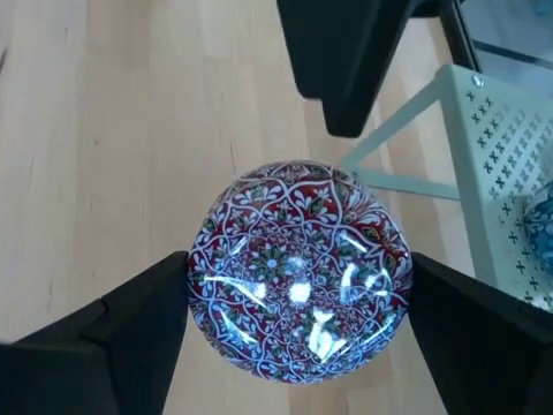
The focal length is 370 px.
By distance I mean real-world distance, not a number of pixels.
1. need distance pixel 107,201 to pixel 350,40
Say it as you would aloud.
eight inches
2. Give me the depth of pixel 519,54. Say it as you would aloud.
ninety inches
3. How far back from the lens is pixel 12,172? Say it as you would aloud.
nine inches
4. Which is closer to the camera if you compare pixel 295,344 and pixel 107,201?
pixel 295,344
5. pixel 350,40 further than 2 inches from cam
yes
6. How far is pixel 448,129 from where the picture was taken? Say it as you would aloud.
nine inches
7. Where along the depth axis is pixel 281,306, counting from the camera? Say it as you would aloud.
four inches
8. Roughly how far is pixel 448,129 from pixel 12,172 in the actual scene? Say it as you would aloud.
eleven inches
